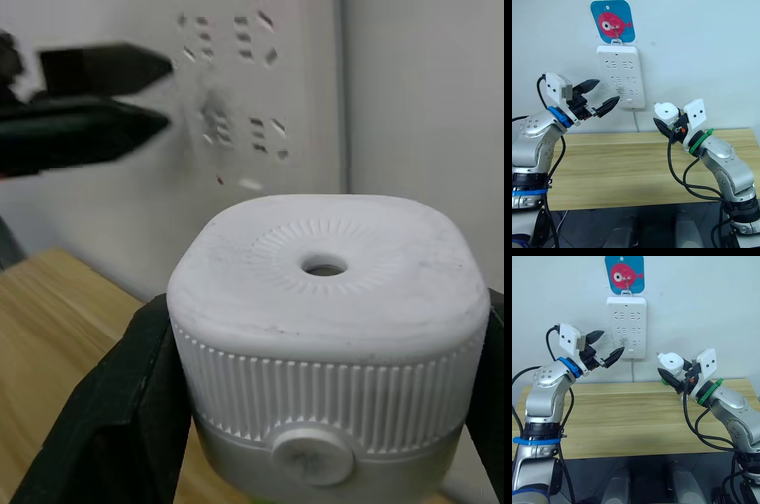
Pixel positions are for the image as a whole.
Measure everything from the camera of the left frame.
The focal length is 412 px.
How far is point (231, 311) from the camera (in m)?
0.06
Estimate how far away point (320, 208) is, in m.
0.10
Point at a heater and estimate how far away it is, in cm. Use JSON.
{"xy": [326, 334], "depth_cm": 5.9}
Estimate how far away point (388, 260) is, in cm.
7.6
